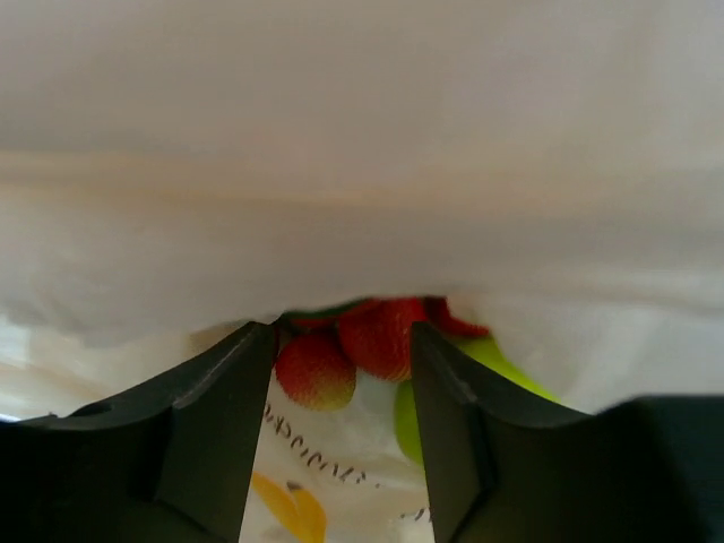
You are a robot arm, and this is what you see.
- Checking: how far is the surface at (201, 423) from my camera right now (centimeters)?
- 8.5 cm
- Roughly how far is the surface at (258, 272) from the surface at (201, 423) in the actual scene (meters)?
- 0.131 m
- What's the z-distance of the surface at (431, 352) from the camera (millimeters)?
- 111 mm
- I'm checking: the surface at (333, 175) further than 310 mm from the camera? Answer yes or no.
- no
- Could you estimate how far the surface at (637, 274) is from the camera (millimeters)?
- 240 mm
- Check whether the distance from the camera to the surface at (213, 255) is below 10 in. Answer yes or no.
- yes
